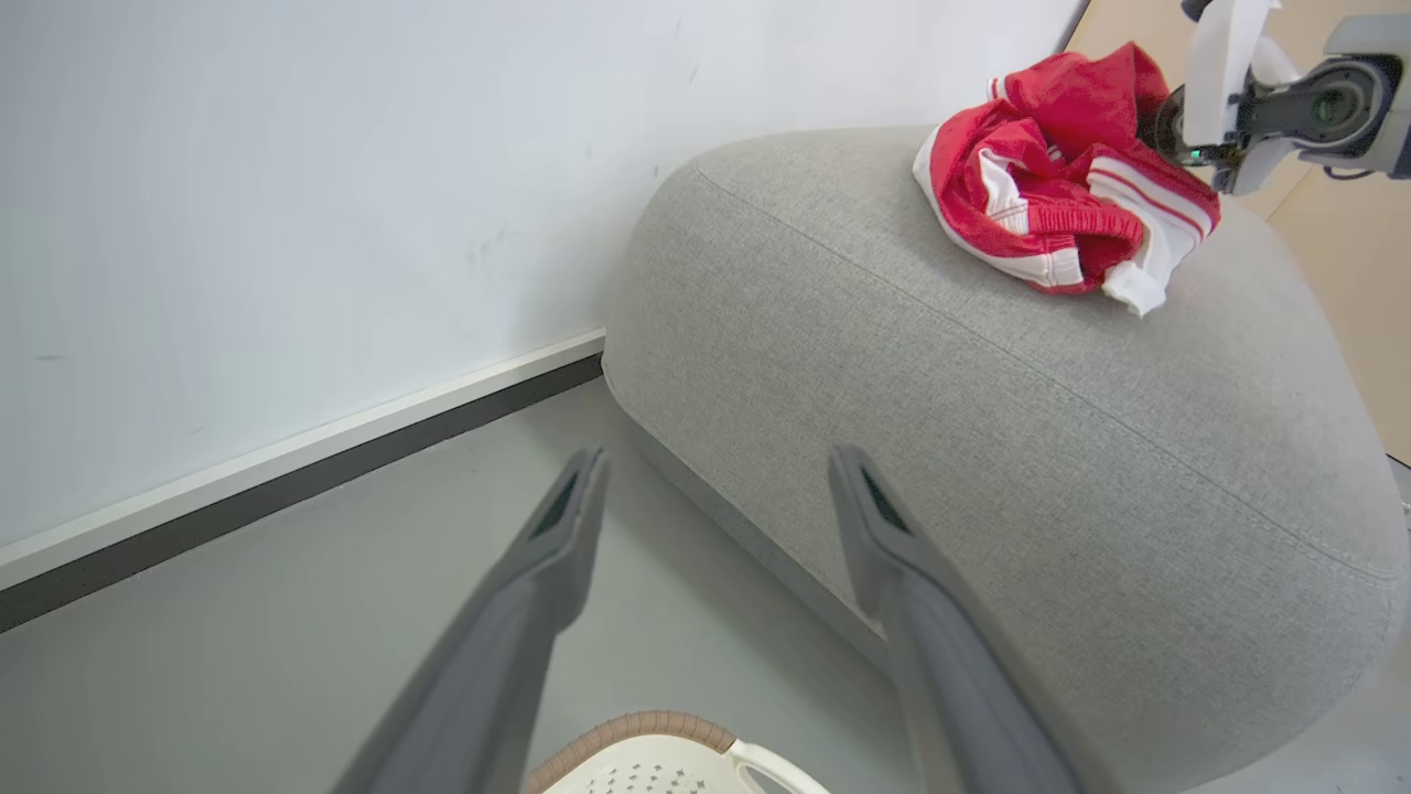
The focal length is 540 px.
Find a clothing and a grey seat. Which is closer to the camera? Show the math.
Clothing: at (1061, 200), depth: about 30.6 cm
Grey seat: at (1133, 464), depth: about 27.4 cm
Comparison: 27.4 < 30.6
Closer: grey seat
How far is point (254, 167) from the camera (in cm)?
31.9
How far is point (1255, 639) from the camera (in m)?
0.26
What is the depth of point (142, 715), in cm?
33.7
